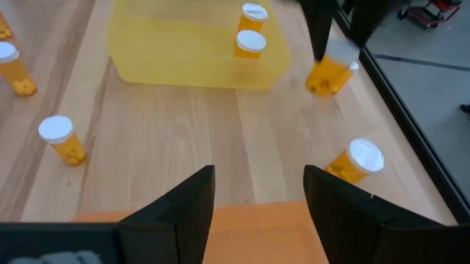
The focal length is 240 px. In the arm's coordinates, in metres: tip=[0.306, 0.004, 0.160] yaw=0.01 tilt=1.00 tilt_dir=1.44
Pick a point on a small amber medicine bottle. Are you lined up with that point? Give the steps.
Small amber medicine bottle: at (56, 130)
Where the gripper would land if it went straight down: (212, 245)
Error right in the image ≈ -0.156 m
Error up in the image ≈ 0.078 m
Image right, in the arm's axes = (cos(yaw), sin(yaw)) = (cos(0.01), sin(0.01)) = (1.000, 0.010)
Image up, in the arm's axes = (-sin(yaw), cos(yaw)) = (-0.010, 1.000)
Move = error right · image right + error up · image up = -0.156 · (1.000, 0.010) + 0.078 · (-0.010, 1.000) = (-0.157, 0.076) m
New position = tip + move = (0.306, 0.004) + (-0.157, 0.076) = (0.149, 0.080) m
Distance to move = √((-0.157)² + 0.076²) = 0.174 m
Lined up (within 0.02 m)? 0.174 ≥ 0.02, so no
